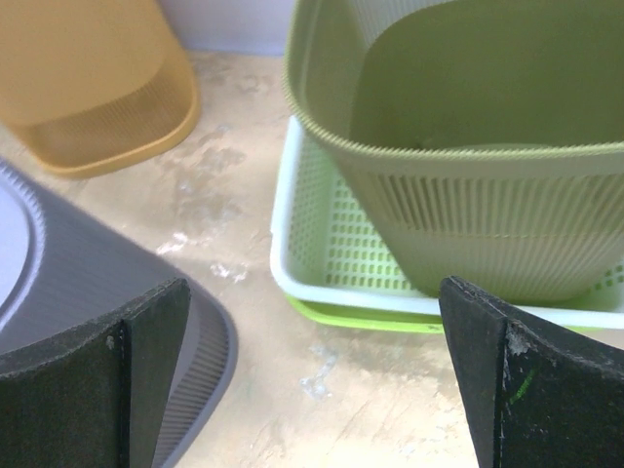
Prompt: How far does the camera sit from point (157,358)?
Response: roughly 11.9 centimeters

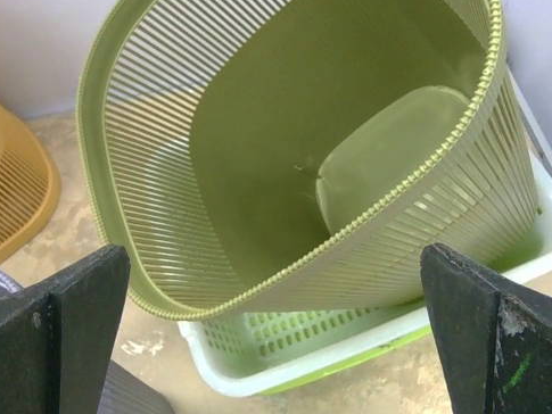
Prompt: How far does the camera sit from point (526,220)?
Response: roughly 40.2 centimeters

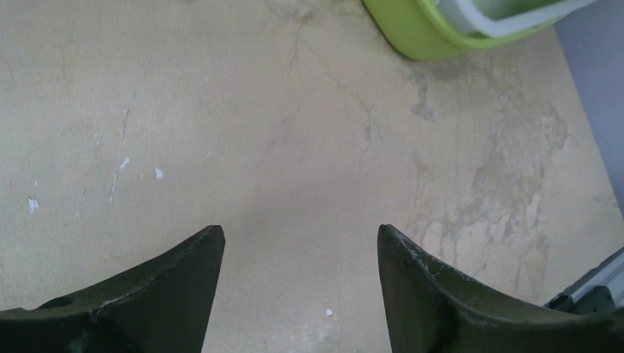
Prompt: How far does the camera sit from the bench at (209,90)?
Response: roughly 28.4 centimeters

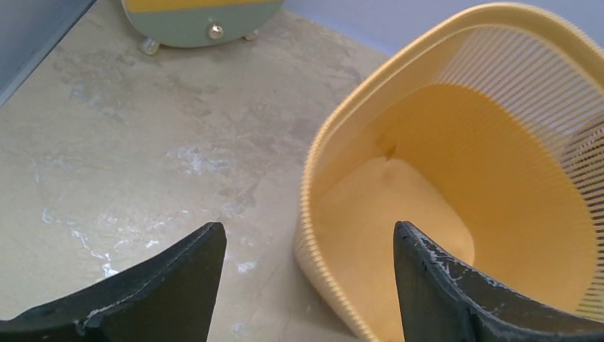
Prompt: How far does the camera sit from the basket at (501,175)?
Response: roughly 40.2 centimeters

